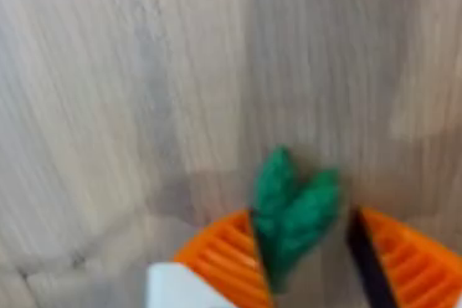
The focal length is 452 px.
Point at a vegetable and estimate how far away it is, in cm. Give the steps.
Pixel: (292, 214)
Edge pixels: (253, 208), (322, 238)
Apparent size = sqrt((322 - 253)^2 + (238 - 208)^2) = 75 px
True size ≈ 3.1 cm
Distance = focal length * true size / apparent size = 452 * 3.1 / 75 = 18.7 cm
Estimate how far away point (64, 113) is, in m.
0.169
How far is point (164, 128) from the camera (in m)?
0.173
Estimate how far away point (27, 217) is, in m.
0.193
